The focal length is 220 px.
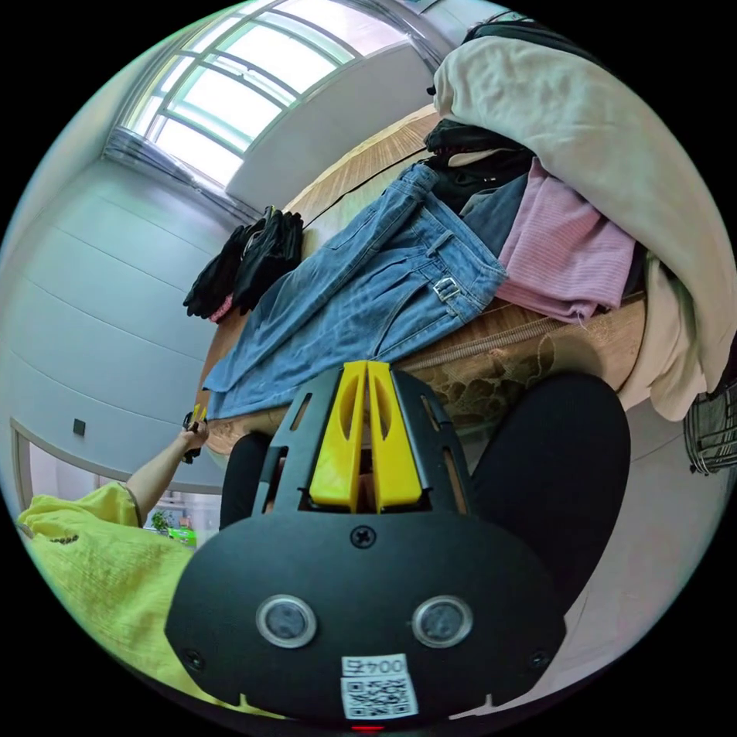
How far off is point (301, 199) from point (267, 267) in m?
1.129

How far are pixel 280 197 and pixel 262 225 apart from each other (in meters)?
1.583

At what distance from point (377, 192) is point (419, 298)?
55.6 cm

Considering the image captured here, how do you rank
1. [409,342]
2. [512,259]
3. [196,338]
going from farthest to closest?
1. [196,338]
2. [409,342]
3. [512,259]

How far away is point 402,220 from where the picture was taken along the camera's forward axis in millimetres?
382

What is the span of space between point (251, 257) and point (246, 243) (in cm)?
30.6

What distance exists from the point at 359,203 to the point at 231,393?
80.9 centimetres

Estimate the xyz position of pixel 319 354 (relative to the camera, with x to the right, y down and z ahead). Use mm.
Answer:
(-96, -28, 421)

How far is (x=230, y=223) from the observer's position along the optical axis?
2.161 metres

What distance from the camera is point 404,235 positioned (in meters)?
0.390

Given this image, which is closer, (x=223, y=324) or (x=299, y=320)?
(x=299, y=320)

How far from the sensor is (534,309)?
0.700ft

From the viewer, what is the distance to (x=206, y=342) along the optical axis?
1.796 m

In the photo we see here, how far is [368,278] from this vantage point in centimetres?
41.1

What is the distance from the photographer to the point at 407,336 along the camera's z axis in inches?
12.57

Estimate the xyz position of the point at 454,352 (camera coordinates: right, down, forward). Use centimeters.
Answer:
(11.5, -2.2, 27.7)

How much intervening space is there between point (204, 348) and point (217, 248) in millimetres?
1340

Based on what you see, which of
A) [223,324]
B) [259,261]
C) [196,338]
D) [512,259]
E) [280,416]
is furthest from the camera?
[196,338]

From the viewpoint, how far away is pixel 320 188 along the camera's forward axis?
1104 mm

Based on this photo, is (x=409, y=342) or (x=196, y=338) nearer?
(x=409, y=342)

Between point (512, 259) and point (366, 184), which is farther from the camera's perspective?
point (366, 184)

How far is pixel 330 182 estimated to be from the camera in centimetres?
101.5

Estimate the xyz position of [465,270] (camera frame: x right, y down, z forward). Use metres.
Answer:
(0.137, -0.140, 0.274)
